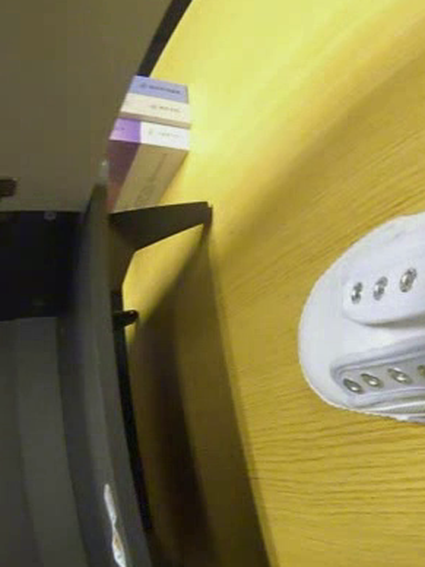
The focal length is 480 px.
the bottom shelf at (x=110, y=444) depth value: 11 inches.
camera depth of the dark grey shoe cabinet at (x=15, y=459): 20 inches.
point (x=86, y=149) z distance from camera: 12 inches.
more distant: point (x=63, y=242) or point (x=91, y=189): Point (x=63, y=242).
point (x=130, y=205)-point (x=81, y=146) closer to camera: Point (x=81, y=146).
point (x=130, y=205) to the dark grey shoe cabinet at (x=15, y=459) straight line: 13 inches.
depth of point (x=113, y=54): 10 inches.
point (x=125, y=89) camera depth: 11 inches.
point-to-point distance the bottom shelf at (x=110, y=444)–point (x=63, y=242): 8 inches.
